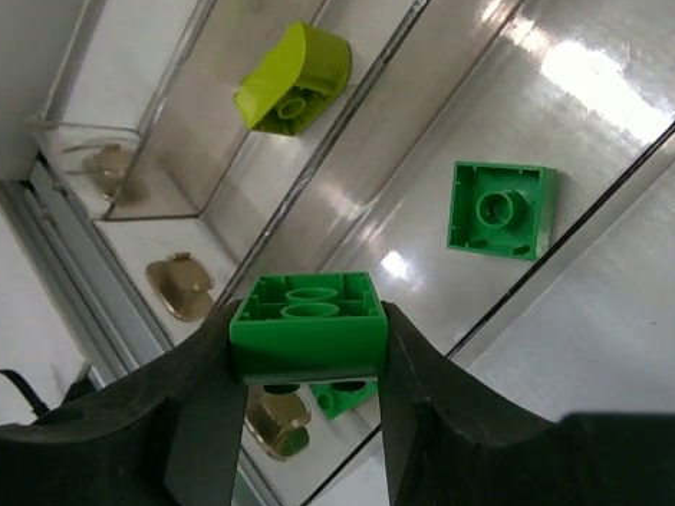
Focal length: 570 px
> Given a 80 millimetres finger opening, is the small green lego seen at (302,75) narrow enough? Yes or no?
Yes
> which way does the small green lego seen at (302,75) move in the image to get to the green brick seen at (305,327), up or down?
Down
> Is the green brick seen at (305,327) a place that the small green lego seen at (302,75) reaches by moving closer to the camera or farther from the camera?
Closer
